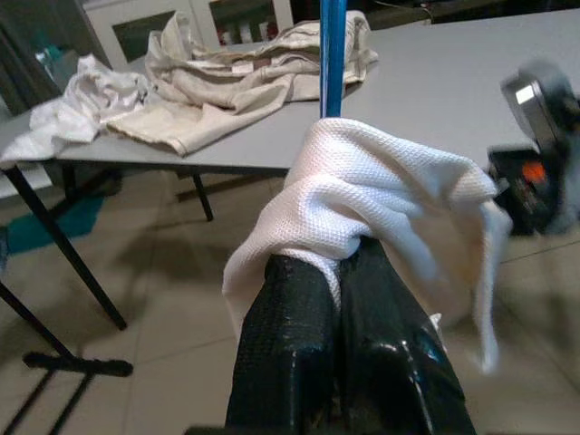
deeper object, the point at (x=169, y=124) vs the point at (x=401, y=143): point at (x=169, y=124)
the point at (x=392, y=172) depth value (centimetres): 8.4
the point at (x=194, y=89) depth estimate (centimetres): 66.3
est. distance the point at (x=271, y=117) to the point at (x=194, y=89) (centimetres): 16.7
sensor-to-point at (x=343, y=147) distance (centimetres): 8.1
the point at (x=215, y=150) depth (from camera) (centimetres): 54.2
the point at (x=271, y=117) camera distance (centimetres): 61.0
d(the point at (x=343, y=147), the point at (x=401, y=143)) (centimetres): 1.3
